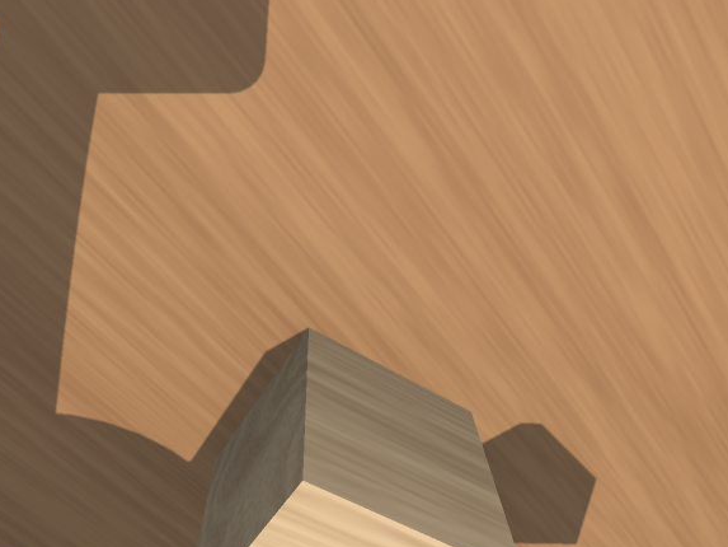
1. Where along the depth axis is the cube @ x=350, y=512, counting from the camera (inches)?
3.9
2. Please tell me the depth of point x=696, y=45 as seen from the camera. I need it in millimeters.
116
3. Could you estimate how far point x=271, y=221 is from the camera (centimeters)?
12.6
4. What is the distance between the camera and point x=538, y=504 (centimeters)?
16.7
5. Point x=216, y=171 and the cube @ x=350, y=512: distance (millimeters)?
68
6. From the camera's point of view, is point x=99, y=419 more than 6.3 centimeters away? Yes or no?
Yes
